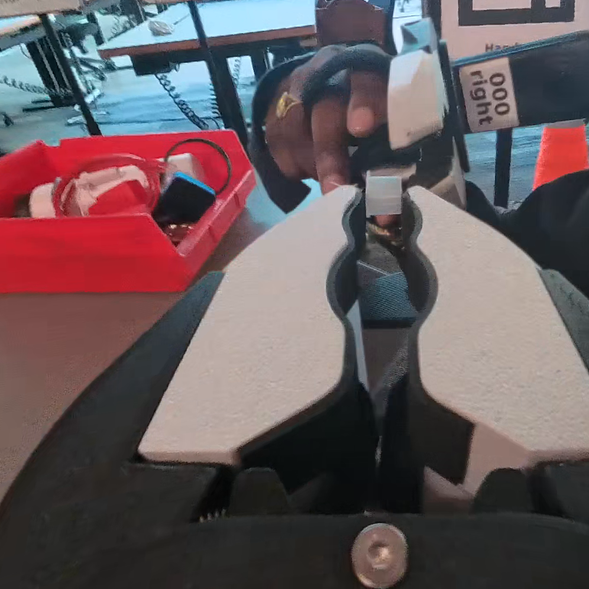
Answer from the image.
- estimated depth of the surface at <107, 255>: 0.507 metres
- the surface at <242, 575> distance from viewpoint: 0.055 metres
- sensor-to-surface at <20, 135> distance: 3.665 metres
- which farther the surface at <88, 146> vs the surface at <511, 462>: The surface at <88, 146>
- estimated 3D distance, the surface at <304, 315> to the surface at <88, 146>: 0.680 metres
- viewer distance to the surface at <523, 103>: 0.234 metres
- range to the surface at <304, 315>: 0.087 metres
